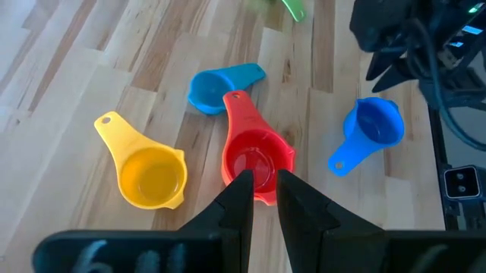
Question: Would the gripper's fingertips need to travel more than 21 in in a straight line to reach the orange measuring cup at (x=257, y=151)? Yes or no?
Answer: No.

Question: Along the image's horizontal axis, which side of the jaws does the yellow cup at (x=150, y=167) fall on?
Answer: Left.

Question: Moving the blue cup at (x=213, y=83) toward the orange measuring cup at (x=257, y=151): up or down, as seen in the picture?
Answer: Down.

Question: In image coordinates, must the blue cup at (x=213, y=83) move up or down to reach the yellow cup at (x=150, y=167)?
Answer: Down.

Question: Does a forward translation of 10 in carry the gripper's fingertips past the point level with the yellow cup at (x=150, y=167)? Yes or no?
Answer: Yes.

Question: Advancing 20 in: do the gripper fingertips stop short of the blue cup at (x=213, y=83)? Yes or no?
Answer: No.

